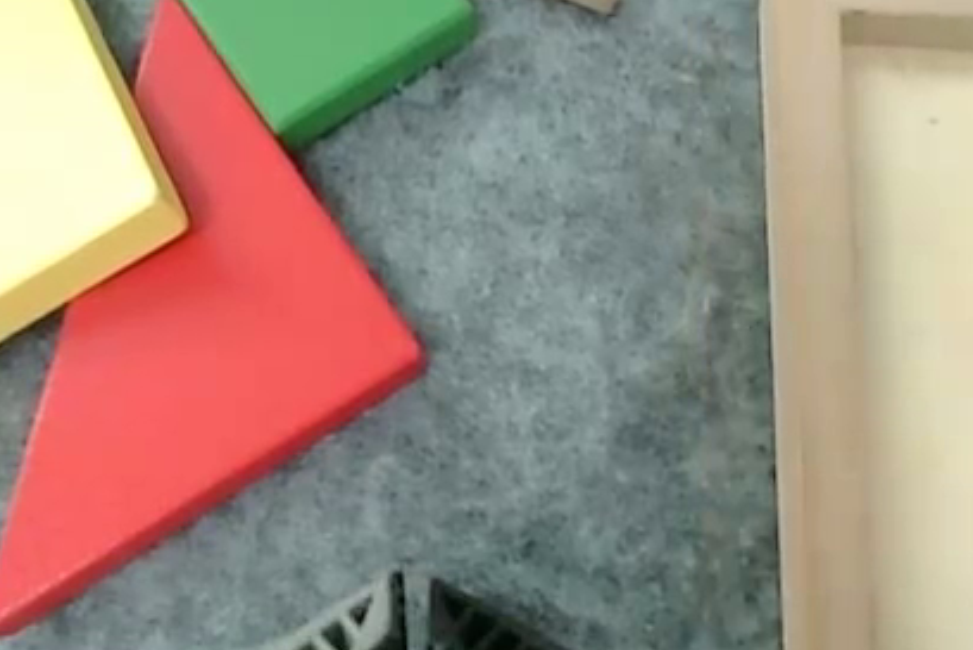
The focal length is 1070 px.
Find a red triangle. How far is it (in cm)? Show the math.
Position in the image: (253, 336)
Opposite edges: (66, 311), (374, 403)
Span in pixels = sqrt((374 - 66)^2 + (403 - 311)^2) = 321 px
Real span ≈ 4.4 cm
Depth = focal length * real span / span in pixels = 1070 * 4.4 / 321 = 14.7 cm
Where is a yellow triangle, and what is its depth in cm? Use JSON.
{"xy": [5, 186], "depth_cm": 14.0}
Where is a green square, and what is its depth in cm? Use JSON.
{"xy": [322, 3], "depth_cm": 15.6}
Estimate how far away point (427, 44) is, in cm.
15.9
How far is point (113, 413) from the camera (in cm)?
14.5
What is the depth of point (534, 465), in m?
0.154
